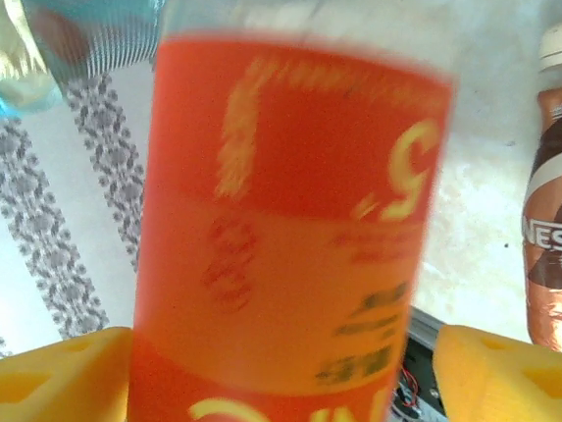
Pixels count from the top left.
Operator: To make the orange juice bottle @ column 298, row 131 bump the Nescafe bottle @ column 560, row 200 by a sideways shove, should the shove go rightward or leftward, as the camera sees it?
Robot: rightward
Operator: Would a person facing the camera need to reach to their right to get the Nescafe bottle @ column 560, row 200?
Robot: no
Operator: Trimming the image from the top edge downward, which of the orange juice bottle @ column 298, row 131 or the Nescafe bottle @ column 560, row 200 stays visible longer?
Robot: the Nescafe bottle
